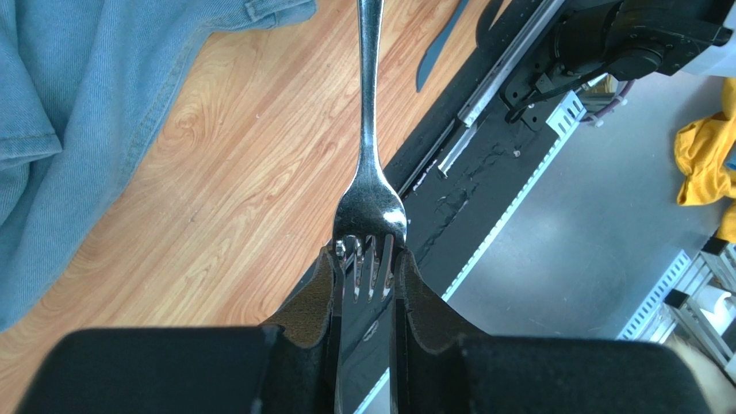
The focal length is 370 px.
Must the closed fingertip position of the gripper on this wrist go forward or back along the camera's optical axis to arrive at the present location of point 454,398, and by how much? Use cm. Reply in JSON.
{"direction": "back", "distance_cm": 11.2}

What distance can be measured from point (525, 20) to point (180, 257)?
16.55 inches

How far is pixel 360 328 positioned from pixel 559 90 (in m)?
0.343

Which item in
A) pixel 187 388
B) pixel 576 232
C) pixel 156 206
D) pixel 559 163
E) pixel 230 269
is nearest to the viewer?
pixel 187 388

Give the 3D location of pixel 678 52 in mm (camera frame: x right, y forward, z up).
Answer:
(243, 294, 126)

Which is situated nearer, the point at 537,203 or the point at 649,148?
the point at 537,203

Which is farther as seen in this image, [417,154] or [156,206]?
[417,154]

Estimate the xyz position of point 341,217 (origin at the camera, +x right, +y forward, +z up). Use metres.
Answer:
(-0.011, 0.129, -0.002)

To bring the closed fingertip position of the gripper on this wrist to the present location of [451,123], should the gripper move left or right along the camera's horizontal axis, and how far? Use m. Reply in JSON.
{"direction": "right", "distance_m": 0.084}

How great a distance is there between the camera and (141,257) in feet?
1.045

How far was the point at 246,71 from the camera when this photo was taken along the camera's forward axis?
0.311m

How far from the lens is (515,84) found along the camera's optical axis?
39.8 centimetres

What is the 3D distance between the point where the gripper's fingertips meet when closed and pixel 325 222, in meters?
0.227

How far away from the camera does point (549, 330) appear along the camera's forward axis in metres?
0.533

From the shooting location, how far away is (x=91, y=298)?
31.3 centimetres

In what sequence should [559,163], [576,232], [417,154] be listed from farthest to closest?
[576,232], [559,163], [417,154]

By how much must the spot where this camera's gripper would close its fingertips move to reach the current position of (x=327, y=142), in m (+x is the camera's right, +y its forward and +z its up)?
(-0.042, 0.202, 0.083)

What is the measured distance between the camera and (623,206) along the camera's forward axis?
1.705 ft

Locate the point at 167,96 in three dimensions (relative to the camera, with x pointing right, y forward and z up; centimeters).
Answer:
(-15.6, 28.0, 8.6)

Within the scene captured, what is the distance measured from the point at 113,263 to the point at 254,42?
0.720ft

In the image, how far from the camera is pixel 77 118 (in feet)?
0.810

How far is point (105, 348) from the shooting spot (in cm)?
3.2

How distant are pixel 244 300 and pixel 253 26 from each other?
24.3 centimetres

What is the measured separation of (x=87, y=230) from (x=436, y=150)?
31.9 cm

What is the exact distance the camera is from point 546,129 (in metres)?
0.434

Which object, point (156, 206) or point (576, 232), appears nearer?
point (156, 206)

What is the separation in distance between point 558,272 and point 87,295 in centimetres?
53.1
